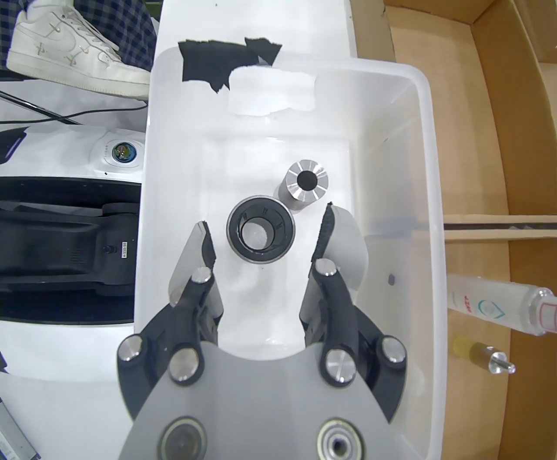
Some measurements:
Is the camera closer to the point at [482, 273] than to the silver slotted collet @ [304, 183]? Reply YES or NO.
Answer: NO
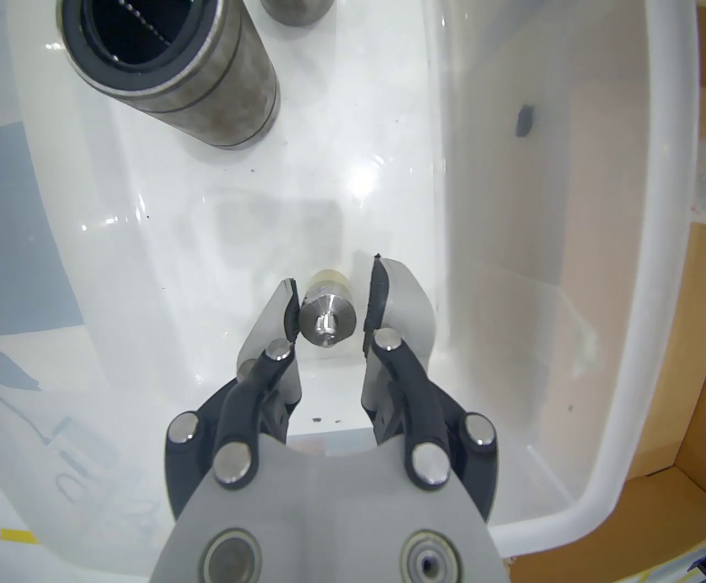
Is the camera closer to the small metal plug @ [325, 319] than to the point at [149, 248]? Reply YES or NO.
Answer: YES
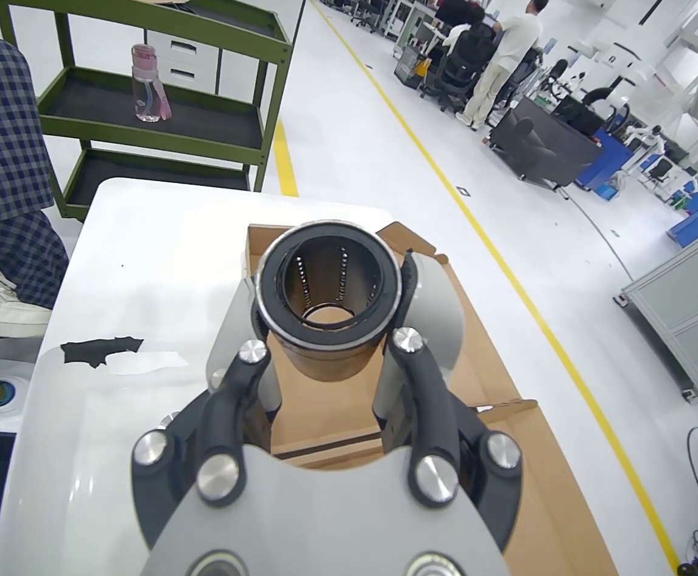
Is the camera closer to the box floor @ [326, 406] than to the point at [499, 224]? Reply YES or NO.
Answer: YES
